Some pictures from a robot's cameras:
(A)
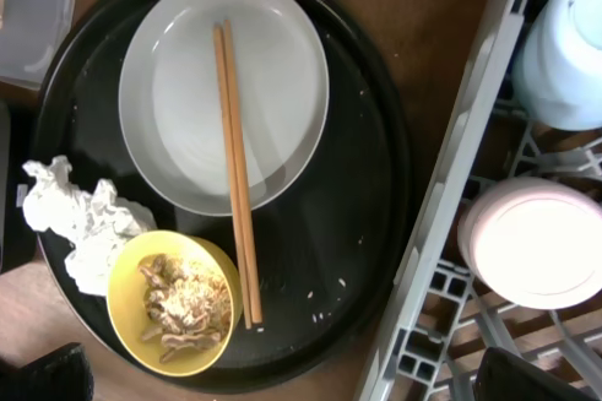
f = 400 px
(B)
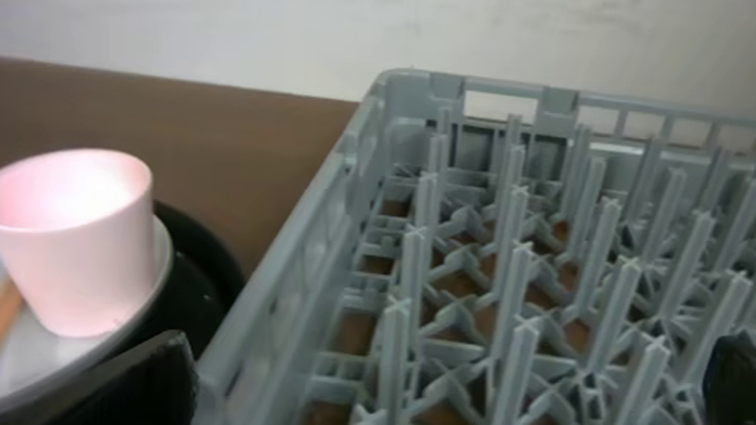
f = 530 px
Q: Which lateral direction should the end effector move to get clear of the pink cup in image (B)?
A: Right
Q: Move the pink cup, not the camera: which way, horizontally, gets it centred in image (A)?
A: Left
